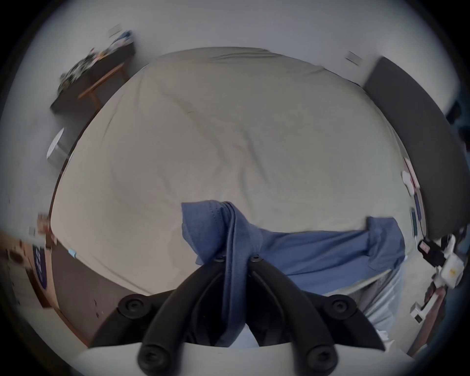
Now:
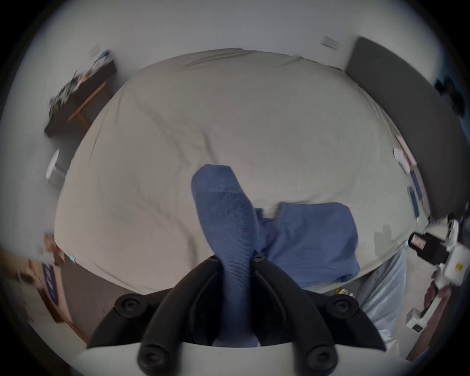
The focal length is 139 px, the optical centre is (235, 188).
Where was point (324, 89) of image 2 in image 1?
[345, 108]
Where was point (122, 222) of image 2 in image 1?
[140, 217]
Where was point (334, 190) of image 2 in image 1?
[352, 207]
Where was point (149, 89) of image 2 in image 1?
[173, 77]
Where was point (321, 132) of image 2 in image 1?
[344, 152]
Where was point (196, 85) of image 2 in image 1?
[226, 82]
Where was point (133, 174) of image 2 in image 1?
[156, 165]
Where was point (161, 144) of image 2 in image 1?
[191, 138]
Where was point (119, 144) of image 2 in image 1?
[138, 128]
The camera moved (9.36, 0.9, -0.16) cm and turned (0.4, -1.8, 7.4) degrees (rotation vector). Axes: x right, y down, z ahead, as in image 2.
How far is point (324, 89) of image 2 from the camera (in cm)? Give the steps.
Same point in image 1: (345, 108)
Lens distortion: too large to triangulate
Depth by eye ≈ 49.8 cm
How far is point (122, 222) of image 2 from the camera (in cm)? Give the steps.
Same point in image 1: (140, 217)
Lens distortion: too large to triangulate
Depth by eye ≈ 28.1 cm
